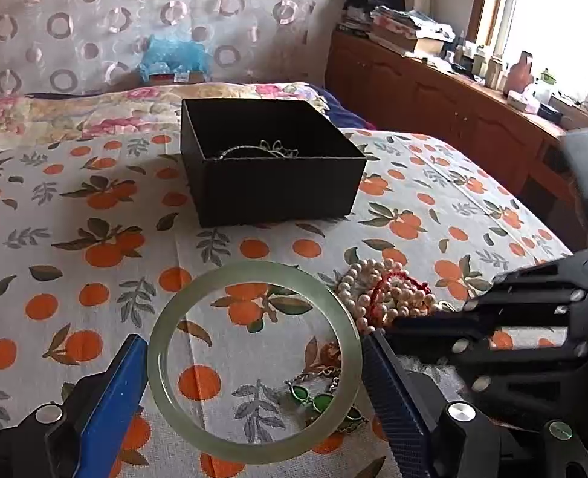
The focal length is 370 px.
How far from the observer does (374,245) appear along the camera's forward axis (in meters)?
0.292

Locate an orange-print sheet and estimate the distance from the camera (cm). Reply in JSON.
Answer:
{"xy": [15, 256], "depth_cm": 20.7}

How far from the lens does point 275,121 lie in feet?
1.180

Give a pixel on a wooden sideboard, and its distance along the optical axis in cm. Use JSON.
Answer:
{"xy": [468, 111], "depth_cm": 139.4}

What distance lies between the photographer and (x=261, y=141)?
36.2 centimetres

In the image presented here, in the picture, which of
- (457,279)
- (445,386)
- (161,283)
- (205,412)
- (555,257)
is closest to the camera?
(205,412)

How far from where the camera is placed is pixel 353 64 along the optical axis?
2024 mm

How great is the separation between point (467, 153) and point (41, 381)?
1624 mm

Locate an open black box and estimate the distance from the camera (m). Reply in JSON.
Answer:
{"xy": [269, 165], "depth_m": 0.253}

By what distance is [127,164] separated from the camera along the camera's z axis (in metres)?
0.321

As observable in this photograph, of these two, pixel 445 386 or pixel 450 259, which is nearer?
pixel 445 386

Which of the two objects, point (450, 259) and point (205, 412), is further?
point (450, 259)

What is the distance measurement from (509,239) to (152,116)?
3.710 feet

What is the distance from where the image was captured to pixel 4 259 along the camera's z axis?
0.664ft

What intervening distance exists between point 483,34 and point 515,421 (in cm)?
216.0

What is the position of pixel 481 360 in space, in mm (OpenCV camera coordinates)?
(87, 54, 148)

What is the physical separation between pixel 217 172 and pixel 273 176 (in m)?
0.041

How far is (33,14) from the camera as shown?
4.263 ft

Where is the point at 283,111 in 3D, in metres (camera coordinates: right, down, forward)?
(-0.009, -0.128, 0.359)

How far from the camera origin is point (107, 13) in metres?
1.509

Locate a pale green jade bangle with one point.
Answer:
(166,395)
